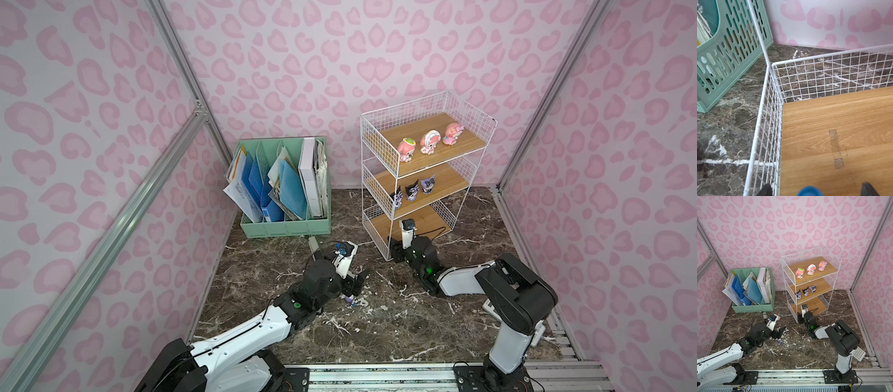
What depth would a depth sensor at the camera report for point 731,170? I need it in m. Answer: ~0.213 m
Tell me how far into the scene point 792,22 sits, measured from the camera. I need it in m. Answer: ~0.431 m
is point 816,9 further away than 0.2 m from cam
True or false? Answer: true
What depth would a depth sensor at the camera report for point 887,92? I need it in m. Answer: ~0.236 m
